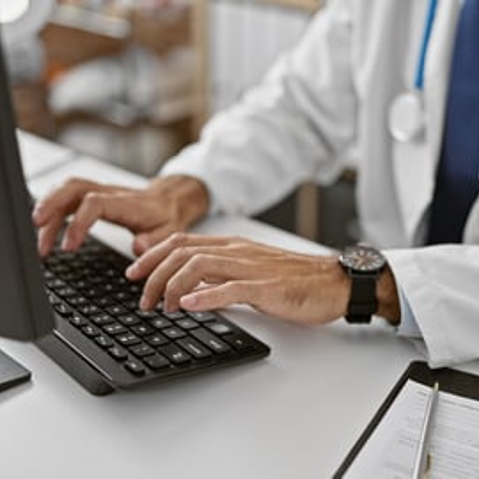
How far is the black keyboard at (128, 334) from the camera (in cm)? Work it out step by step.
Edge pixels: (52, 253), (233, 366)
True span: about 20.5 cm
Apparent span = sqrt((233 - 52)^2 + (366 - 253)^2) = 213 px
Focal length: about 880 px
Depth = focal length * true span / apparent span = 880 * 20.5 / 213 = 84.7 cm
